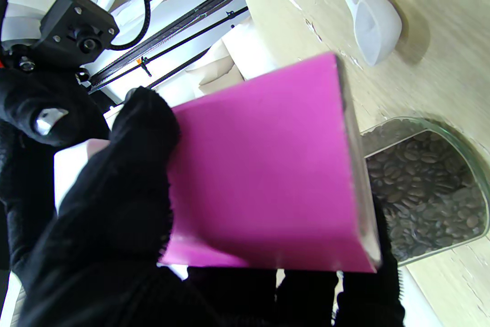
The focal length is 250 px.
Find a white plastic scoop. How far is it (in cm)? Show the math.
Position in the image: (375, 28)
Opposite edges: (354, 34), (402, 22)
Size in the image = √((402 - 354)² + (34 - 22)²) = 49 px
True size ≈ 3.6 cm
Depth = focal length · true size / size in the image = 250 · 3.6 / 49 = 18.4 cm
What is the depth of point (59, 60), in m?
0.185
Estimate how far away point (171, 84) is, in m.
1.023
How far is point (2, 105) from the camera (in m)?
0.149
